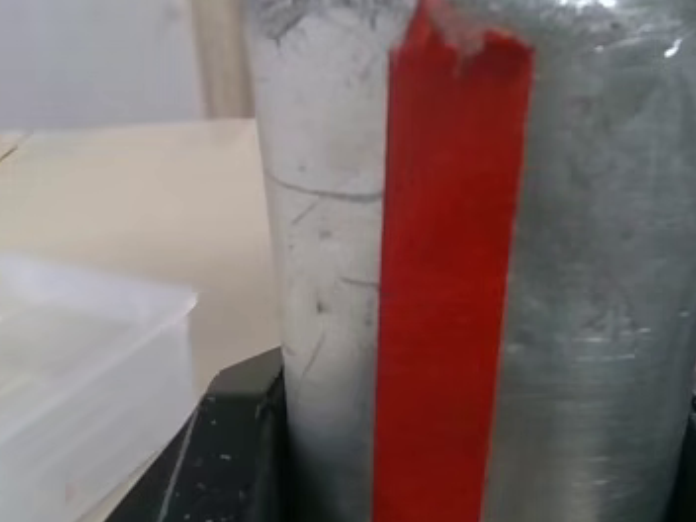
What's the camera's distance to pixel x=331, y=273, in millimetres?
It's roughly 64 mm from the lens.
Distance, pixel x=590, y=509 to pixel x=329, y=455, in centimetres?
2.4 cm or so.
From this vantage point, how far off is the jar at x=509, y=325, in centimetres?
6.0 cm, roughly.
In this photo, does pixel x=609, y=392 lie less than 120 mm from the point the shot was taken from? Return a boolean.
true
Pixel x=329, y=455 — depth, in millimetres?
Its depth is about 71 mm.
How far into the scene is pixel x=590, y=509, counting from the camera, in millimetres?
Close to 67 mm.
